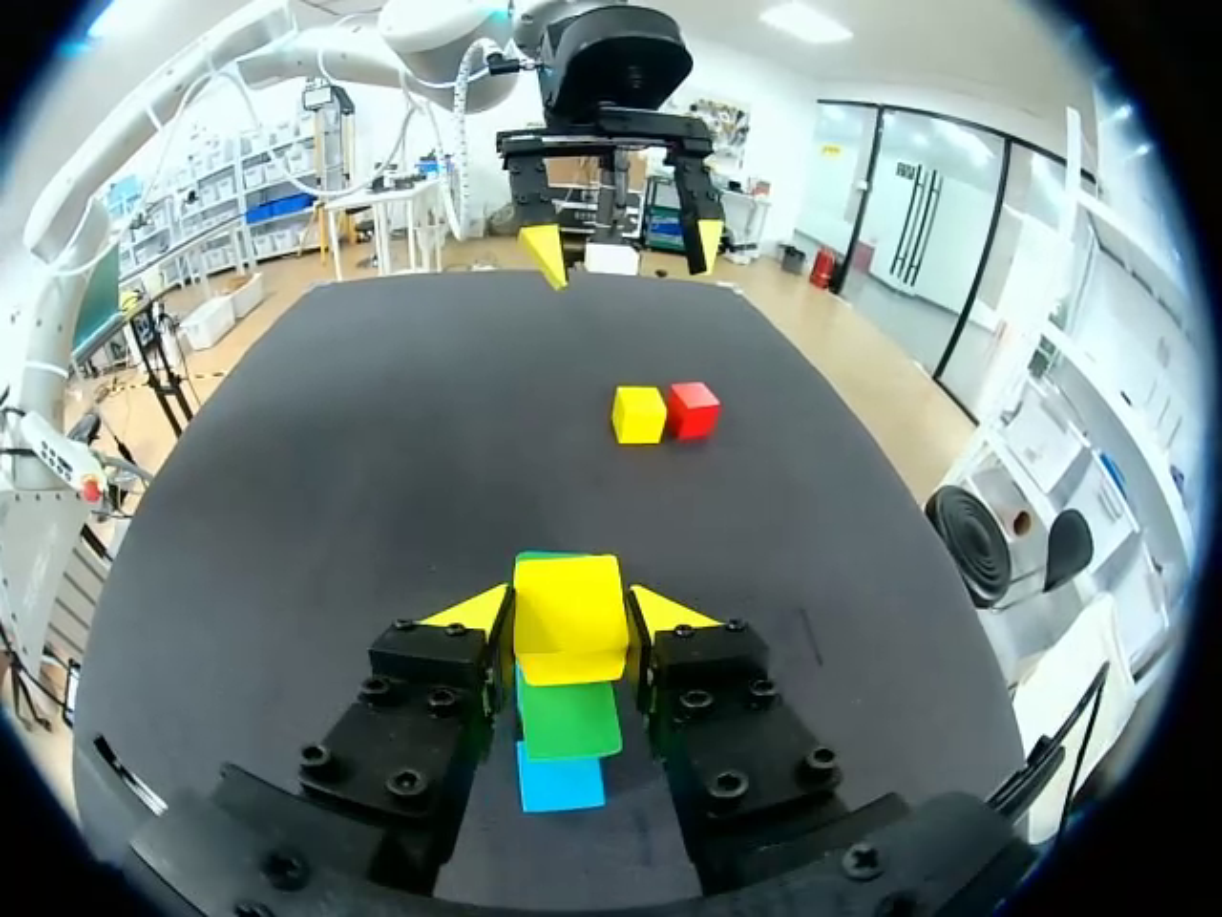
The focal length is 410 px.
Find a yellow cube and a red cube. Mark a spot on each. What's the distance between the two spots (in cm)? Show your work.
Yellow cube: at (638, 415), depth ~ 27.8 cm
Red cube: at (694, 409), depth ~ 28.6 cm
Gap in the image plane ~ 4.2 cm
Depth gap = 28.6 - 27.8 = 0.8 cm
Straight-line distance = sqrt(gap in the image plane**2 + depth gap**2) = sqrt(4.2**2 + 0.8**2) = 4.3 cm
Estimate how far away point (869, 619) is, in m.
0.189
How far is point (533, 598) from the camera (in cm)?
10.3
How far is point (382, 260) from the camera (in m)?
2.365
